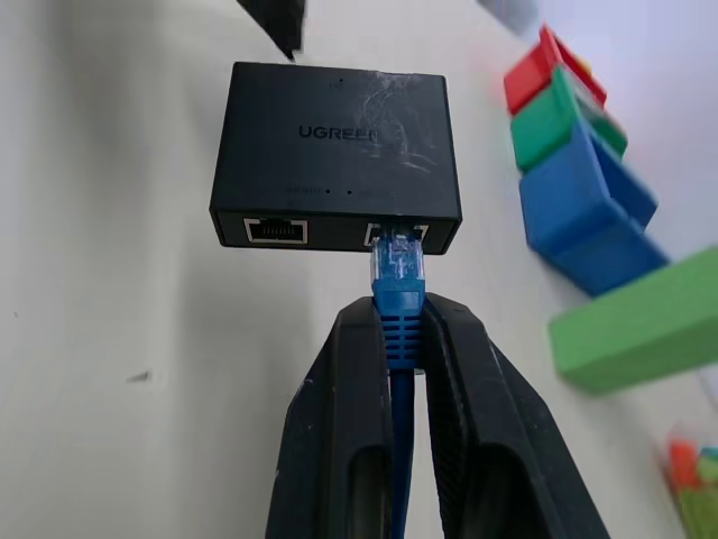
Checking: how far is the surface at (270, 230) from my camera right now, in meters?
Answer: 0.10m
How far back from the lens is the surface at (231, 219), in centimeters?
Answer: 10cm
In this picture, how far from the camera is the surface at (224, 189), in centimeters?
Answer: 10cm
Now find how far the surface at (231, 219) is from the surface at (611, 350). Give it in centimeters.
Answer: 31cm
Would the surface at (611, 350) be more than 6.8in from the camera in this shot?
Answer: Yes
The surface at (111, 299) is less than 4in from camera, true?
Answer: No
